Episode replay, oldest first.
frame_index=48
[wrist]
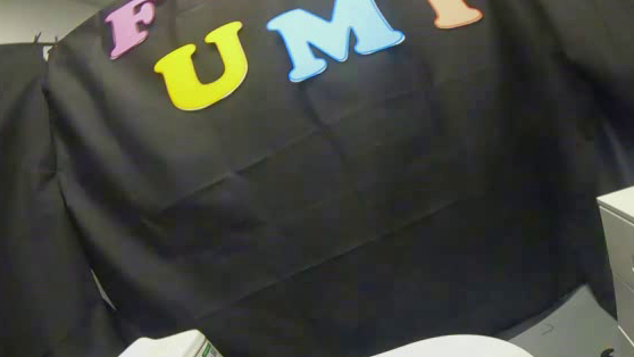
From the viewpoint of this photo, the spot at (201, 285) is 1.087 m away.
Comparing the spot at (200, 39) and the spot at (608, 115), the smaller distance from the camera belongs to the spot at (608, 115).
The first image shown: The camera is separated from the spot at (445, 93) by 1.046 m.
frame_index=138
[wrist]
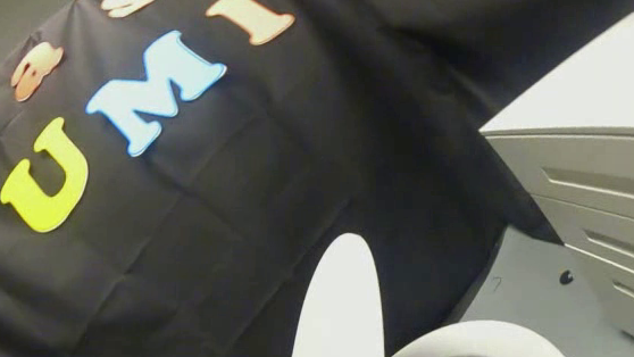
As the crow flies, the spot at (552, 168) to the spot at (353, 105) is 0.798 m.
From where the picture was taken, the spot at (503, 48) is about 0.873 m away.
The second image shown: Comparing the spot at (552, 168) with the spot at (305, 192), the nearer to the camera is the spot at (552, 168).
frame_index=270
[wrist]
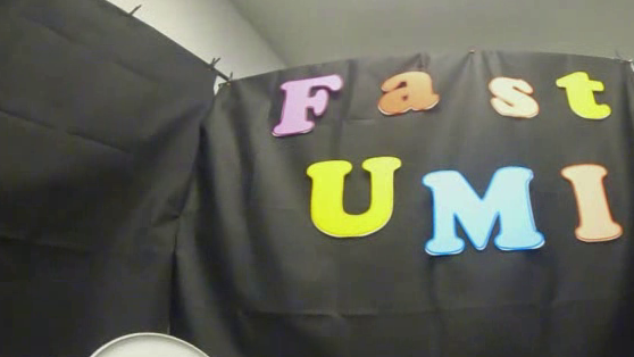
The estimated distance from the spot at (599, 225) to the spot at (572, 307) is 0.322 m.
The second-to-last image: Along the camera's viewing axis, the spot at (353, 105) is 1.124 m out.
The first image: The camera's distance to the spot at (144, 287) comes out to 1.075 m.
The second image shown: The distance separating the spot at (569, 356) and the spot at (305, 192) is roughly 0.813 m.
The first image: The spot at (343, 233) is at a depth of 1.051 m.
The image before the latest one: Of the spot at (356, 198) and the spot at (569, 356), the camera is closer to the spot at (569, 356).
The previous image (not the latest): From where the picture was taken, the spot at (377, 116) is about 1.136 m away.
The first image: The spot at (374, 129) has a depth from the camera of 1.060 m.
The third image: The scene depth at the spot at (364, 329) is 0.981 m.
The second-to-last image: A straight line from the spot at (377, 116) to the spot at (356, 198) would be 0.304 m long.
